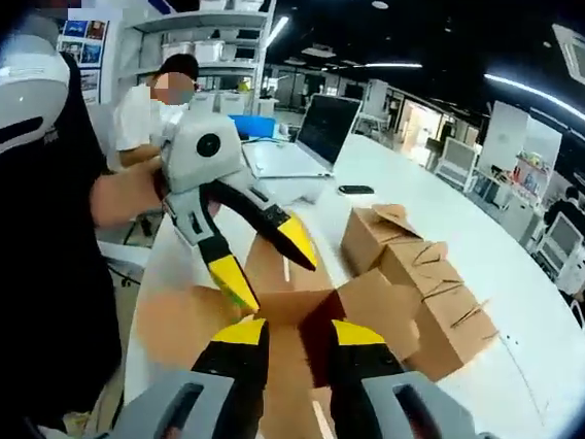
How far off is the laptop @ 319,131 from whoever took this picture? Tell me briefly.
Somewhere near 29.3 inches.

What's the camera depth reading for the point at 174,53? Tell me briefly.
Looks like 55.3 inches.

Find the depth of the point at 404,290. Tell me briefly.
Maybe 7.2 inches.

